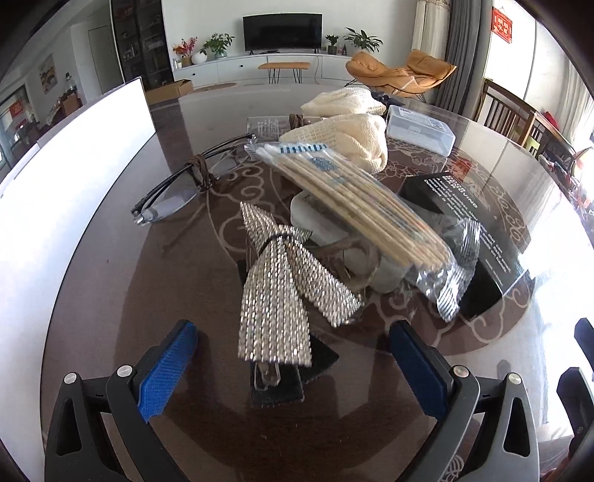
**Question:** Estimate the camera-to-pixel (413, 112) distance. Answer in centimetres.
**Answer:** Estimated at 24.2 cm.

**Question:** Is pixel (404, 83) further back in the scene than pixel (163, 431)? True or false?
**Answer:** true

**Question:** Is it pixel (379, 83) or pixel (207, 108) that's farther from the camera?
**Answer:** Pixel (379, 83) sits farther back.

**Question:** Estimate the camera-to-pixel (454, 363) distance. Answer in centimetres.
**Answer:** About 10.3 cm.

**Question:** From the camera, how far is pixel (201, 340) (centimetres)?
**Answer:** Close to 11.7 cm.

